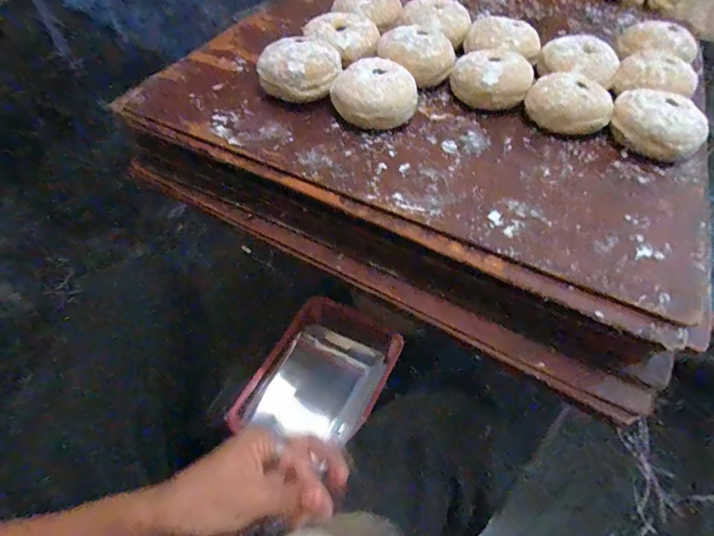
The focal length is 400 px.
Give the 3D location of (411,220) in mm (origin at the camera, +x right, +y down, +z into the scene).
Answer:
(48, -42, 356)

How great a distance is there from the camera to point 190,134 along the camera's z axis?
413mm

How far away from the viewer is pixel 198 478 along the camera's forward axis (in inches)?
10.51

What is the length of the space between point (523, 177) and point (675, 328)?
0.582ft

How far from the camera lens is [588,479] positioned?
26.08 inches

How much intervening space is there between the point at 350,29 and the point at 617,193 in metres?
0.338

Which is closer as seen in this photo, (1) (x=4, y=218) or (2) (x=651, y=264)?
(2) (x=651, y=264)

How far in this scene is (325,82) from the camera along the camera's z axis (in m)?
0.424

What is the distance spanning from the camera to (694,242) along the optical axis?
35.5cm

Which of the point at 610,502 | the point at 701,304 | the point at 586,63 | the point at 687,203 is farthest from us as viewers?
the point at 610,502

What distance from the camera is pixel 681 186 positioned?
1.305ft

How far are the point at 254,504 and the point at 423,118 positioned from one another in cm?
38.9

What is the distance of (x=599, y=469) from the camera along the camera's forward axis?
667 mm

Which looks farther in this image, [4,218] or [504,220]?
[4,218]

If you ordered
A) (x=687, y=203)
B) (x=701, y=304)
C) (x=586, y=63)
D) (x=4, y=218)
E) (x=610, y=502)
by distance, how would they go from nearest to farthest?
(x=701, y=304)
(x=687, y=203)
(x=586, y=63)
(x=610, y=502)
(x=4, y=218)

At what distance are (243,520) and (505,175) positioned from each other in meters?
0.356

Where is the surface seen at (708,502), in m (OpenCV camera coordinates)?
(0.553, 0.368, 0.632)

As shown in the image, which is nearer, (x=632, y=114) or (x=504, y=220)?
(x=504, y=220)

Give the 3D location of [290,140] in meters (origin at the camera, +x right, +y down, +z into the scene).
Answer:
(-0.067, -0.130, 0.408)

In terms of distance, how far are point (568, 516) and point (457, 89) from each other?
26.26 inches

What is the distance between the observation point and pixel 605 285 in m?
0.320

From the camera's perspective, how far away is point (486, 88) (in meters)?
0.423

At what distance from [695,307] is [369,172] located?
0.946 feet
